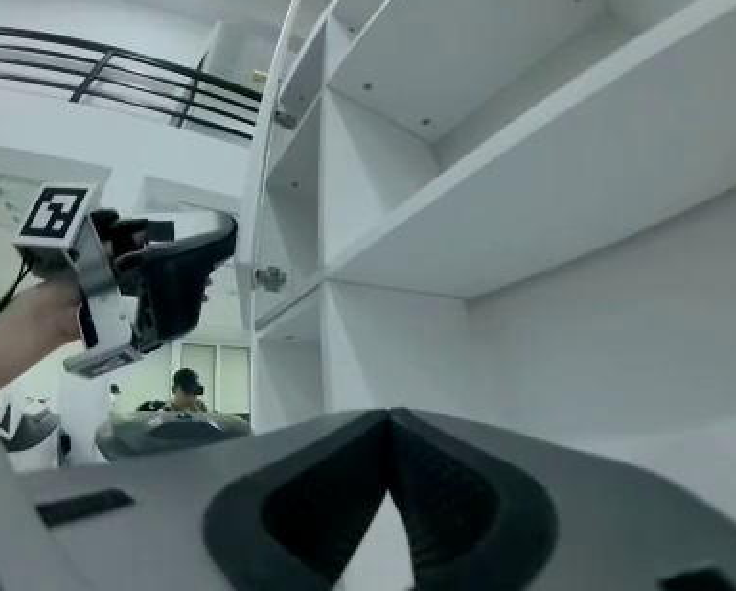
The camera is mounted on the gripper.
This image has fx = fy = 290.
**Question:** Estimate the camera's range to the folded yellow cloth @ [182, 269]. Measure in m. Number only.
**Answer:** No folded yellow cloth in this image

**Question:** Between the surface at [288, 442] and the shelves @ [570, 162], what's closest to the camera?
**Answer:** surface at [288, 442]

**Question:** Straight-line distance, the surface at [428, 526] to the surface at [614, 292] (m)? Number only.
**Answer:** 0.324

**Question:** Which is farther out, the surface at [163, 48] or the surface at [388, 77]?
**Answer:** surface at [163, 48]

